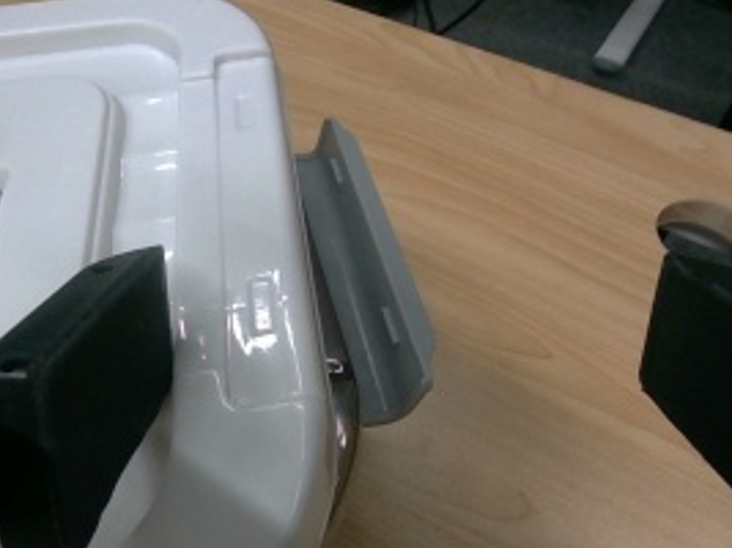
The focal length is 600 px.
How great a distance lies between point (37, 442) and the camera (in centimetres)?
5.7

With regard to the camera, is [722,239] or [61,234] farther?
[722,239]

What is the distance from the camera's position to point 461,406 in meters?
0.241

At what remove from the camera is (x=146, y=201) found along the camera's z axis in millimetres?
128

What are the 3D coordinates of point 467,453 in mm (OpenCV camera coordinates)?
(38, 68, 230)

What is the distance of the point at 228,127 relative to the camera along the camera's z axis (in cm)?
13.5

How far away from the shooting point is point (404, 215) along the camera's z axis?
0.302 m

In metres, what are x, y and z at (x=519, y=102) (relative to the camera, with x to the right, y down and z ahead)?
(0.091, -0.102, 0.355)

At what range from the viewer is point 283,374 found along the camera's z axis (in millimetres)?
91

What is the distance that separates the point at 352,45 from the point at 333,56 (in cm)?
1.7

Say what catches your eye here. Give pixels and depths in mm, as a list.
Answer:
- small round disc (711,234): 305 mm
- grey side latch (371,300): 145 mm
- lid (182,121): 137 mm

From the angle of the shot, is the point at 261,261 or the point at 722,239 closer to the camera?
the point at 261,261

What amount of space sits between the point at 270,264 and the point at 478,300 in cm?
17.1

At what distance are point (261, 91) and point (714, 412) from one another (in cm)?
11.1

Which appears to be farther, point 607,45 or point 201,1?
point 607,45

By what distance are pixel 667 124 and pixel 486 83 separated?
0.106 meters

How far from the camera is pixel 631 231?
0.969ft

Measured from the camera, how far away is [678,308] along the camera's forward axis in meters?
0.090
